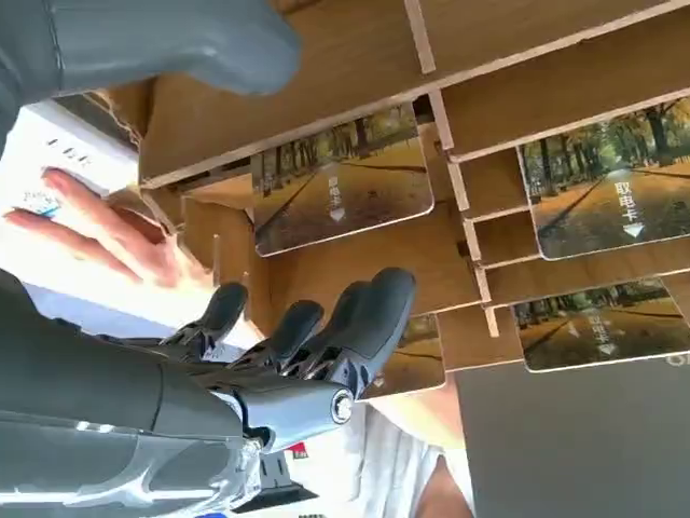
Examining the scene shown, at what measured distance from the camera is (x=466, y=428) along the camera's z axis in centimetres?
35.4

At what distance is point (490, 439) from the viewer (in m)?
0.342

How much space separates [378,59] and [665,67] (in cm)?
7.4

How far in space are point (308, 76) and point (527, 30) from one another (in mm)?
60

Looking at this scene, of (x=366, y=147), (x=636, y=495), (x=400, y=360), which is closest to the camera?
(x=366, y=147)

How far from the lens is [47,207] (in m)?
0.255

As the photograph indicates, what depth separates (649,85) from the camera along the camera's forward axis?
128 mm

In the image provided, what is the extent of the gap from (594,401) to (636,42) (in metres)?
0.261

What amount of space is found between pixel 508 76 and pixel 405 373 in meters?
0.111

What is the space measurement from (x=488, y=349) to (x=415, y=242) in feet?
0.184

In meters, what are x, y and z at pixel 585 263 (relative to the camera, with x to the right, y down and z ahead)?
(0.090, 0.002, 0.182)

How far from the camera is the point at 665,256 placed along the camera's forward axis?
0.173 m

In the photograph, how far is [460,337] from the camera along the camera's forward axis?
0.704 ft

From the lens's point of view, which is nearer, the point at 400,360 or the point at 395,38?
the point at 395,38

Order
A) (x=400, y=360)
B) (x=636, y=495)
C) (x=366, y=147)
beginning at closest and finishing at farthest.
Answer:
(x=366, y=147) → (x=400, y=360) → (x=636, y=495)

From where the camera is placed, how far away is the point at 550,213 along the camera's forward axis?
0.488ft

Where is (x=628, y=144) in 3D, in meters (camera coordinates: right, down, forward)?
(0.082, -0.034, 0.143)

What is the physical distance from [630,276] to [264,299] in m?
0.149

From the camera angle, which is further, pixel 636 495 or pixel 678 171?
pixel 636 495

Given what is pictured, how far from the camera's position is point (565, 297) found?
7.20 inches

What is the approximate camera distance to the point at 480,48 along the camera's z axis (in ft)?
0.400

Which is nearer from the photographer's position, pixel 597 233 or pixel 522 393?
pixel 597 233

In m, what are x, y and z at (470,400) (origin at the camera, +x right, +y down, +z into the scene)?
(0.094, 0.108, 0.361)
